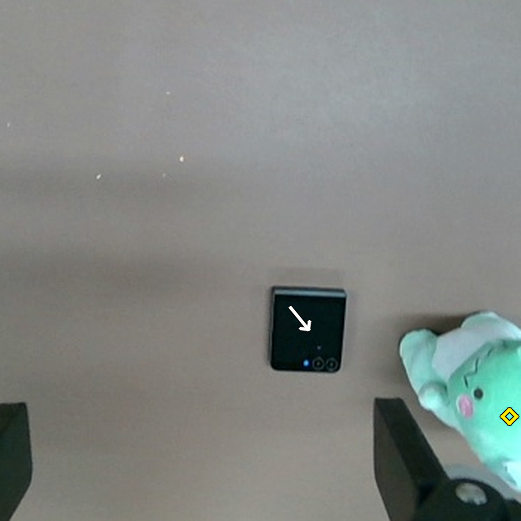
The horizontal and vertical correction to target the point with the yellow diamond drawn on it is 202 mm right and 120 mm down.
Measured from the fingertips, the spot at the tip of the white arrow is 421 mm away.
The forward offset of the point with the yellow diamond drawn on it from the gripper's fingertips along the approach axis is 229 mm.
